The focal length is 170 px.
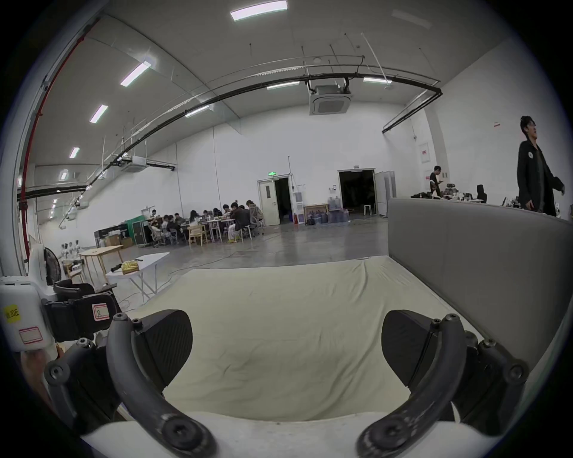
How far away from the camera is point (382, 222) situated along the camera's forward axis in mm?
5357

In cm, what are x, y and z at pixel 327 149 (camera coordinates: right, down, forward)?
(173.4, -334.4, 649.9)

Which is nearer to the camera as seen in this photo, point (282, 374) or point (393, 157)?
point (282, 374)

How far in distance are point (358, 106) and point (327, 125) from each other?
6.034 ft

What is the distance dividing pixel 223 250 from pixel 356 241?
134.14 inches

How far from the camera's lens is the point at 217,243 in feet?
17.14

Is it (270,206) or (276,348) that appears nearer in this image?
(276,348)

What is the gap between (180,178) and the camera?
750.7cm

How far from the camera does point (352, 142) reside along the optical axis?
6288 mm

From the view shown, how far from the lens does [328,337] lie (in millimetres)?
610

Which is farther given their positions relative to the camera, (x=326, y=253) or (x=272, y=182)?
(x=272, y=182)

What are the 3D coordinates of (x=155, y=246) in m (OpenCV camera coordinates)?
(-5.621, 0.760, 5.886)

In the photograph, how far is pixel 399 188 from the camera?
6302 mm

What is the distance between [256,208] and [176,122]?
5508mm

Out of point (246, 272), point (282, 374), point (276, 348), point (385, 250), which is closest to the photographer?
point (282, 374)

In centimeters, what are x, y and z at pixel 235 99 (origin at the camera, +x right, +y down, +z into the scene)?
(-197.0, -499.4, 509.8)

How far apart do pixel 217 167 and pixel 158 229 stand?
3.84 meters

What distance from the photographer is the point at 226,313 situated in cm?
86.5

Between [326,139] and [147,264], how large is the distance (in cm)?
730.7

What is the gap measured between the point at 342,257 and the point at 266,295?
2231 millimetres

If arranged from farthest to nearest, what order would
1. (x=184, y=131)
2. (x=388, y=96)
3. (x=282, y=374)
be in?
(x=184, y=131) → (x=388, y=96) → (x=282, y=374)

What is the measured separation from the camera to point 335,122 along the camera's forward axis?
6.20 meters

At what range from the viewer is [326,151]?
6525mm
